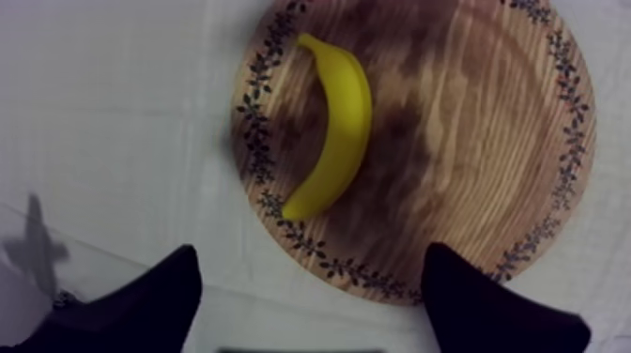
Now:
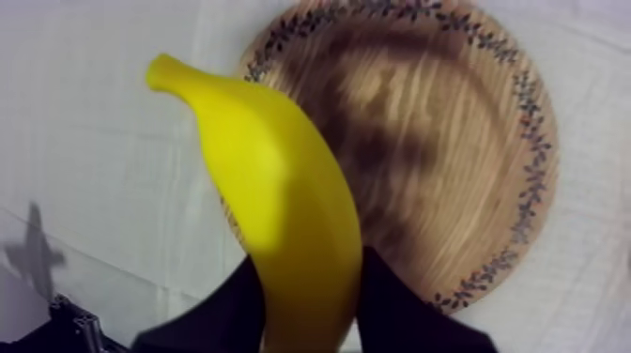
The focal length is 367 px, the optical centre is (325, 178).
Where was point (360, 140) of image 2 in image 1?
[393, 103]
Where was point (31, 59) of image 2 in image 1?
[29, 42]
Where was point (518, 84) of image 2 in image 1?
[553, 43]
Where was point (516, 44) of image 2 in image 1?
[548, 4]
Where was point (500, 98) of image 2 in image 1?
[535, 58]
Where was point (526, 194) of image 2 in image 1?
[566, 157]
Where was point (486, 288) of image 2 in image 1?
[530, 259]
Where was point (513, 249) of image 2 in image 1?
[555, 216]
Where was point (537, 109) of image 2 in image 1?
[573, 69]
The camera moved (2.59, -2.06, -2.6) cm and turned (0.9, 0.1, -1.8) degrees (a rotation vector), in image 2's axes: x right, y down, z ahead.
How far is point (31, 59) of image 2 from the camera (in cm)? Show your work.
Same point in image 1: (29, 42)
Lens distortion: too large to triangulate
Depth by eye ≈ 37.4 cm
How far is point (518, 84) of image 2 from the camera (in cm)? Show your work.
Same point in image 1: (553, 43)
Lens distortion: too large to triangulate
Depth by eye ≈ 26.5 cm
